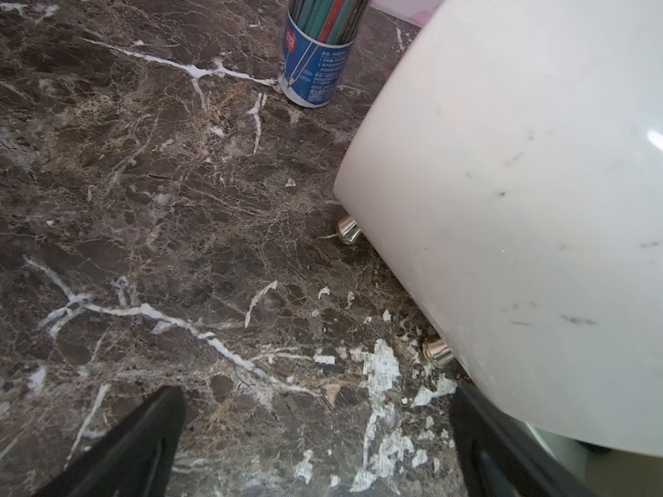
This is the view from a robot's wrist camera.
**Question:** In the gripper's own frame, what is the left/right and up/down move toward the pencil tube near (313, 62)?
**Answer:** left: 0.1 inches and up: 4.0 inches

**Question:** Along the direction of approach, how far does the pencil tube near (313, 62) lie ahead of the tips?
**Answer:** approx. 9.5 inches

